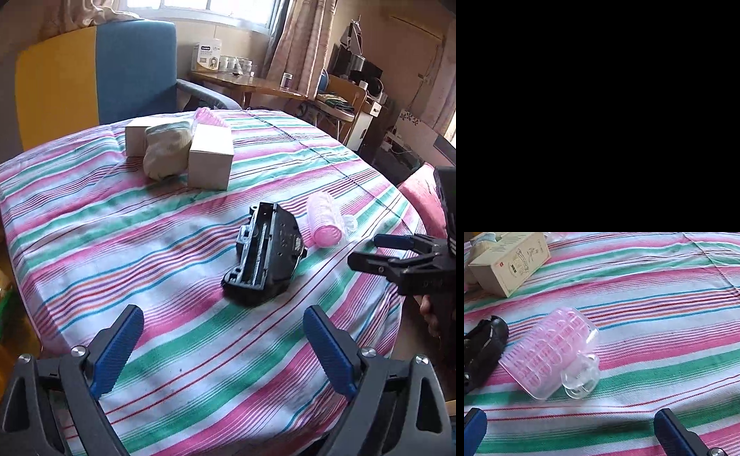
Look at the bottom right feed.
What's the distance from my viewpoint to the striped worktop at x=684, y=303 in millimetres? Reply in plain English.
Looks like 178 mm.
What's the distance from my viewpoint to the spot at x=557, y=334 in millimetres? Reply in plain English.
Looks like 127 mm.
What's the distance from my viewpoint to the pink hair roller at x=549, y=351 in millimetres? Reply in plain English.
Looks like 122 mm.
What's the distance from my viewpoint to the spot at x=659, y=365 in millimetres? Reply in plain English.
Looks like 141 mm.
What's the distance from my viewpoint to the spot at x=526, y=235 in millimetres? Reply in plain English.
Looks like 209 mm.
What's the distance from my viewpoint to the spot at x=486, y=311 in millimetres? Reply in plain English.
Looks like 202 mm.
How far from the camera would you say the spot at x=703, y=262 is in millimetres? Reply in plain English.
Estimated at 219 mm.
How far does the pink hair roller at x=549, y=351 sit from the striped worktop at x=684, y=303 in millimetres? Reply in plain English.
132 mm or so.
